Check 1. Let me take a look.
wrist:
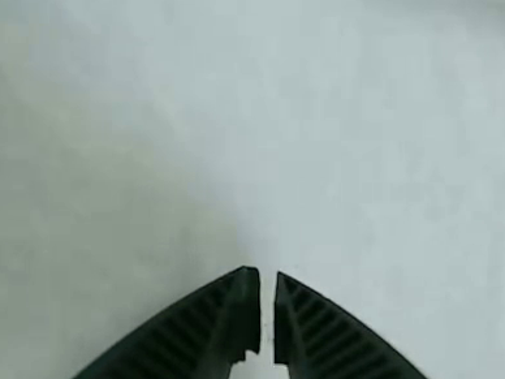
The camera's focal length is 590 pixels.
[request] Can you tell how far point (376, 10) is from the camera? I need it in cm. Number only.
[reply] 13.9
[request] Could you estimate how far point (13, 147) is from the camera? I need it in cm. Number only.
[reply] 14.1
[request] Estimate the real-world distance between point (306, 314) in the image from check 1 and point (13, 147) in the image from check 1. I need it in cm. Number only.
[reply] 7.9
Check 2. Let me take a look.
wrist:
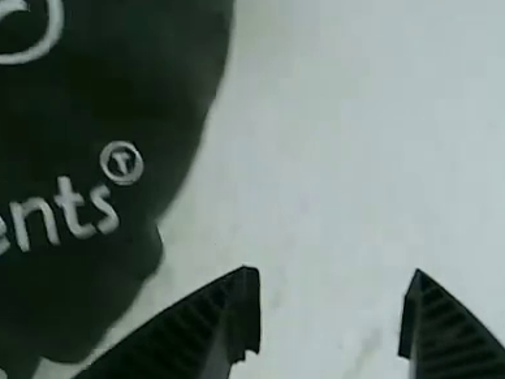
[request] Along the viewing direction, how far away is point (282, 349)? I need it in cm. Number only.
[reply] 22.5
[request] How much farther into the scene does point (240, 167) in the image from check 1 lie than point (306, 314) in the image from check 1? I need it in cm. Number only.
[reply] 2.6
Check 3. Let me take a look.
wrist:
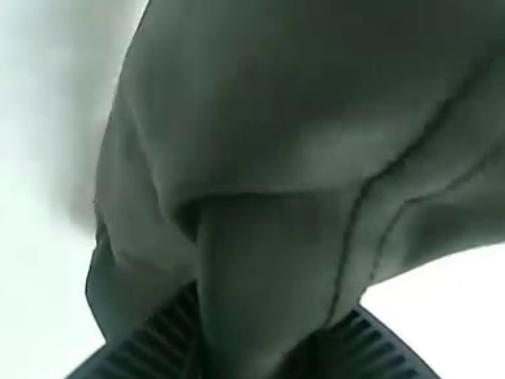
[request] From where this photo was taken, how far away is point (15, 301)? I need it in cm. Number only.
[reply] 25.8
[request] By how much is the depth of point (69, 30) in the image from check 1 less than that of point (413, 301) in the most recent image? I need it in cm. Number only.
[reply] 15.4
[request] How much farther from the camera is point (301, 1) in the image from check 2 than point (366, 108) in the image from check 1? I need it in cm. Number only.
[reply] 8.1
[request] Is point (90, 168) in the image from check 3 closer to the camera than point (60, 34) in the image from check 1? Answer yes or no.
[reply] No.
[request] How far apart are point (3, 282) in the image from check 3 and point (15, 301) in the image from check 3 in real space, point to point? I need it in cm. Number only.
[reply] 0.9
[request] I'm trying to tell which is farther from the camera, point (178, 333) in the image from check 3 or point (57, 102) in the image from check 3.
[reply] point (57, 102) in the image from check 3
